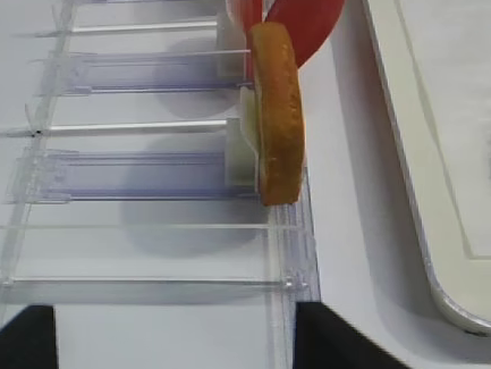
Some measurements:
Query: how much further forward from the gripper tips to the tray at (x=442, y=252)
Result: About 17.5 centimeters
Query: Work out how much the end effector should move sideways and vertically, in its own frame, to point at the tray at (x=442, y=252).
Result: Right: 15.0 centimeters; down: 6.2 centimeters
